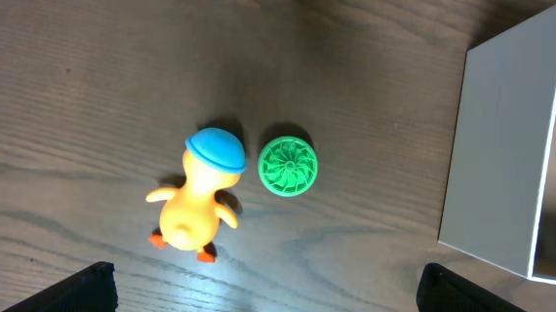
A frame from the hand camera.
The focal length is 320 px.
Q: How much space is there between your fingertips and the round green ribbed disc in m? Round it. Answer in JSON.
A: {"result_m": 0.18}
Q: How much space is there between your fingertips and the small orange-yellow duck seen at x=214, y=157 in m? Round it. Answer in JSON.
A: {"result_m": 0.16}
